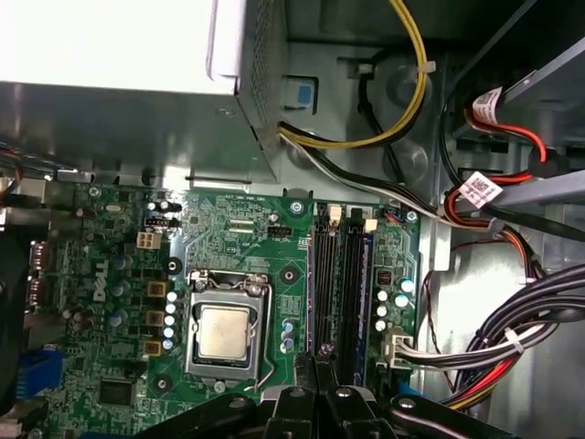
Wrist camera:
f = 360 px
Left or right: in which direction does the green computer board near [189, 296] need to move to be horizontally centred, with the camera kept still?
right

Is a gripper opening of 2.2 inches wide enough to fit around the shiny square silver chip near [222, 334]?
yep

